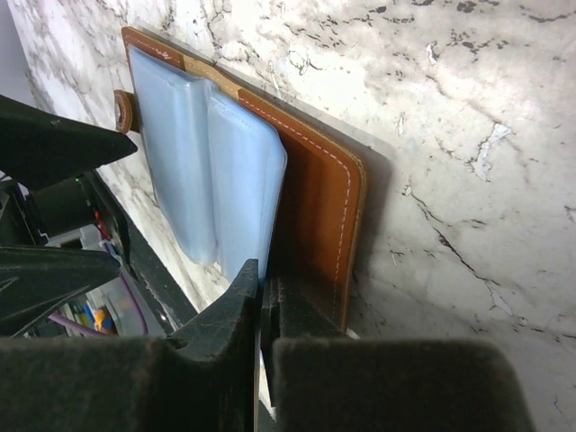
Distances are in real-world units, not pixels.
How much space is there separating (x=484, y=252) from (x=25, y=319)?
0.616 ft

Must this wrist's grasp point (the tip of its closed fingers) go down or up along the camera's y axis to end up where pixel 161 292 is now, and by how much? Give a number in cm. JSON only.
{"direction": "down", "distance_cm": 5.4}

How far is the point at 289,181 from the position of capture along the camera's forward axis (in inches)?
4.92

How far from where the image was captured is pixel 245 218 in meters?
0.146

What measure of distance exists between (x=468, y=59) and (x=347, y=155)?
35 mm

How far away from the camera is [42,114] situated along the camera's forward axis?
19.3cm

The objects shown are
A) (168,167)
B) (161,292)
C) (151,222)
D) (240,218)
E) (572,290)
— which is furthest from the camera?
(161,292)

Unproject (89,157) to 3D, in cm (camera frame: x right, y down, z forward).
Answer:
(-10.8, -3.2, 21.1)

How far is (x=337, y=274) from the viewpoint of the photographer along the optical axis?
0.119 m

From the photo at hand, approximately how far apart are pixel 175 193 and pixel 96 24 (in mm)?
135

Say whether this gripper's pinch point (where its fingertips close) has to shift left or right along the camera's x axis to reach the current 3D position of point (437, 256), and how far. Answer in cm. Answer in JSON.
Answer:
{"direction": "right", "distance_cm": 4.5}

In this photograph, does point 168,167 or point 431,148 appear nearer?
point 431,148

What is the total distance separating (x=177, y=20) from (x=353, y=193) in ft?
0.368

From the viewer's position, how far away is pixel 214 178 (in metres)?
0.166

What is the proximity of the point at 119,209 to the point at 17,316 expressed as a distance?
0.772 ft

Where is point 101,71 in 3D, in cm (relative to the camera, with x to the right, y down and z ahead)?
(-13.1, -10.1, 27.1)

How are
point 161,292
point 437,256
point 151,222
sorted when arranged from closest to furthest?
point 437,256 < point 151,222 < point 161,292

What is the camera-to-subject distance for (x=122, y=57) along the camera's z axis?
22.6 centimetres

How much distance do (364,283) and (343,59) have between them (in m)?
0.066

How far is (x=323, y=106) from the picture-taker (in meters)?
0.109

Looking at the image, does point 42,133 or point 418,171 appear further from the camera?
point 42,133

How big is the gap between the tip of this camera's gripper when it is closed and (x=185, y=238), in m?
0.071

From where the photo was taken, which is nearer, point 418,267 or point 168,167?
point 418,267

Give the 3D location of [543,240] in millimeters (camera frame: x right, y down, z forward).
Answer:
(49, 5, 74)

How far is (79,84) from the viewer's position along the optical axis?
339mm

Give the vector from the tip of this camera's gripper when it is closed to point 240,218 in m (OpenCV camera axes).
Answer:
(-0.011, -0.018, 0.002)

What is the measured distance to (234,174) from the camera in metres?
0.143
